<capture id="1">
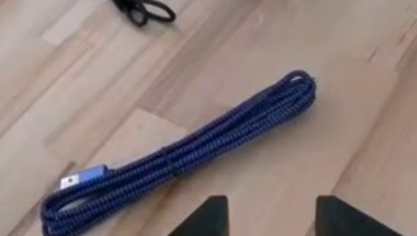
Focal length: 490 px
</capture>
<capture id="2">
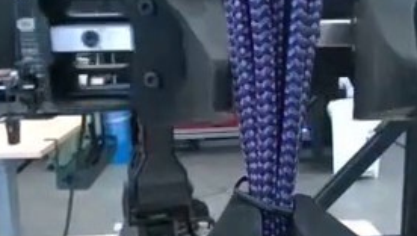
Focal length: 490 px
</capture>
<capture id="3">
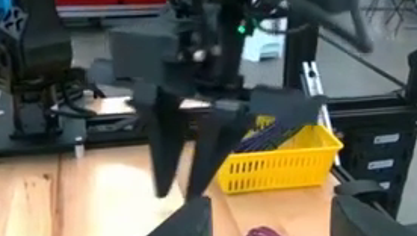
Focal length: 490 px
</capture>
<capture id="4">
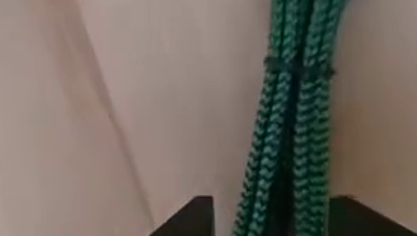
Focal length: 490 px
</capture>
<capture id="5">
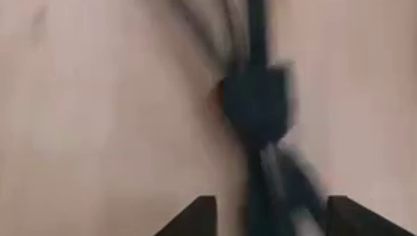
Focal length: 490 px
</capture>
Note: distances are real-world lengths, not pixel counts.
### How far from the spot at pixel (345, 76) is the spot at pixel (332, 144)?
2.2 centimetres

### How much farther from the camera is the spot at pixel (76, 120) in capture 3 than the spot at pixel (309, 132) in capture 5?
55.4 centimetres

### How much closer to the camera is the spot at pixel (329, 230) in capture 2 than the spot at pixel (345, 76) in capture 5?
6.4 centimetres

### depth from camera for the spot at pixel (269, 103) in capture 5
12.0 centimetres

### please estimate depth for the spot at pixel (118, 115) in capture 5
12.3 centimetres

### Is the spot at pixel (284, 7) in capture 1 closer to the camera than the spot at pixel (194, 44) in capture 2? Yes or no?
no

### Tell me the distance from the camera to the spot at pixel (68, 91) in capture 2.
19.5 centimetres

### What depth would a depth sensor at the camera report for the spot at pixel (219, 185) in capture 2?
370.7 centimetres

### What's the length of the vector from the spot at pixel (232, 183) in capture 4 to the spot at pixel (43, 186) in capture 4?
5.4 centimetres

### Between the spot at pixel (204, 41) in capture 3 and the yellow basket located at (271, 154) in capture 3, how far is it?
26.1 centimetres

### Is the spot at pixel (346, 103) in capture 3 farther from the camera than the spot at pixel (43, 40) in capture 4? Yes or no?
yes

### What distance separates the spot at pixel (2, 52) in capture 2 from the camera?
470.1 centimetres

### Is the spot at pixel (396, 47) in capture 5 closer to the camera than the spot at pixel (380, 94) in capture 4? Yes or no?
no

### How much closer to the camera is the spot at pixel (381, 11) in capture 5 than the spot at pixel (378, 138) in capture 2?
49.1 centimetres

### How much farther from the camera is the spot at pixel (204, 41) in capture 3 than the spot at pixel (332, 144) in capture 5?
16.8 centimetres

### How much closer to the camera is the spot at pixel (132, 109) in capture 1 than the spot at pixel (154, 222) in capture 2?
32.9 centimetres

